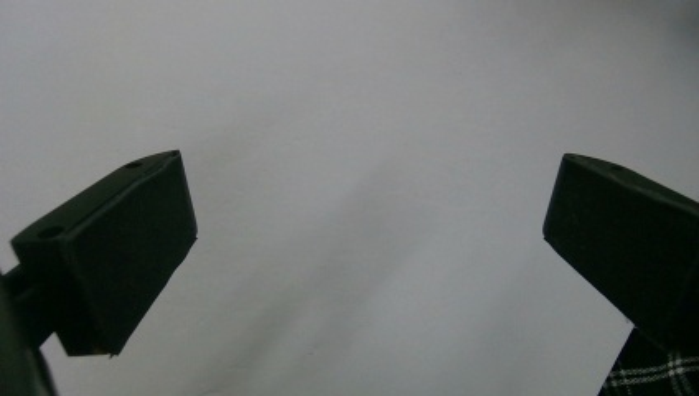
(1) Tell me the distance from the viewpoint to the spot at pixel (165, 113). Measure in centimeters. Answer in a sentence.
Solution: Along the camera's viewing axis, the spot at pixel (165, 113) is 19.7 cm out.
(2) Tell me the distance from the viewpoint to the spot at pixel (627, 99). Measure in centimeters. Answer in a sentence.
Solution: Along the camera's viewing axis, the spot at pixel (627, 99) is 24.9 cm out.
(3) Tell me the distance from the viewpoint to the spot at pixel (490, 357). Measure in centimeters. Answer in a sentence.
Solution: Along the camera's viewing axis, the spot at pixel (490, 357) is 15.7 cm out.
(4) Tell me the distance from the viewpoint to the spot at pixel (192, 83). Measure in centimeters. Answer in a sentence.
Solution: Along the camera's viewing axis, the spot at pixel (192, 83) is 20.9 cm out.
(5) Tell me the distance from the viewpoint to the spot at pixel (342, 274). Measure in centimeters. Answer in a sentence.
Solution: Along the camera's viewing axis, the spot at pixel (342, 274) is 16.7 cm out.
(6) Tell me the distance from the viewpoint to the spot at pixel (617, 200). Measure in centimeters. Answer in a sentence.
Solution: Along the camera's viewing axis, the spot at pixel (617, 200) is 6.9 cm out.
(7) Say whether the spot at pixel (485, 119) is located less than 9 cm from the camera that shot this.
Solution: Nope
